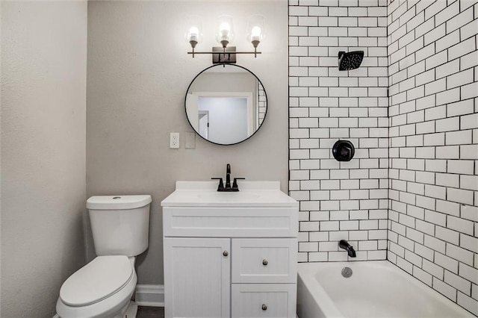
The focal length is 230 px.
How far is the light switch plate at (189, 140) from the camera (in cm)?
179.2
